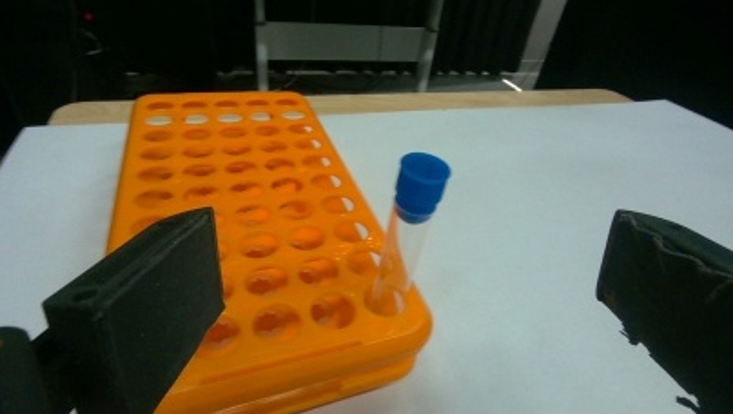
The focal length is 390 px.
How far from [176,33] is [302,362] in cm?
169.6

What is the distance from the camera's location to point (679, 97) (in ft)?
3.510

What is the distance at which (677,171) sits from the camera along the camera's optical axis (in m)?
0.411

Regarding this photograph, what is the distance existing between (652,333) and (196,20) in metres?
1.666

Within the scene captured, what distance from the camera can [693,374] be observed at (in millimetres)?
65

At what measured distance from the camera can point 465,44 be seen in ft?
7.710

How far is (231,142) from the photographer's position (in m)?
0.251

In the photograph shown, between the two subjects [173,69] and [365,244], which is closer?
[365,244]

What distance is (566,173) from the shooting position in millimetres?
374

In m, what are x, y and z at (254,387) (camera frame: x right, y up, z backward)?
(-0.039, -0.062, -0.135)

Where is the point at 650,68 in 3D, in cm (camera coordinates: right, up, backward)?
(83.6, 40.9, -114.0)

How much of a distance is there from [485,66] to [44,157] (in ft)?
8.390

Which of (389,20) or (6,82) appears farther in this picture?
(389,20)

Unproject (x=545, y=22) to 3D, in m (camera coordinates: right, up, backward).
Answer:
(1.146, 1.181, -2.497)

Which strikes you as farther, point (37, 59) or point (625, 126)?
point (37, 59)

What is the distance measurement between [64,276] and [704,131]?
703 millimetres

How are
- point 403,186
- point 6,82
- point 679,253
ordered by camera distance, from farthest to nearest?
point 6,82 > point 403,186 > point 679,253

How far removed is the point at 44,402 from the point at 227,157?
20.2 cm

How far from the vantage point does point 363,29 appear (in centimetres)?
168.6

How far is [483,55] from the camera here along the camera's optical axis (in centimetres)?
243.6

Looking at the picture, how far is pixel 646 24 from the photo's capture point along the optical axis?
3.731ft

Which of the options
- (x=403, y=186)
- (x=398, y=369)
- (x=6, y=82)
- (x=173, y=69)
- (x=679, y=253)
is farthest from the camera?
(x=173, y=69)

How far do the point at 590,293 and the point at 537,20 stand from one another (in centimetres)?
270.9
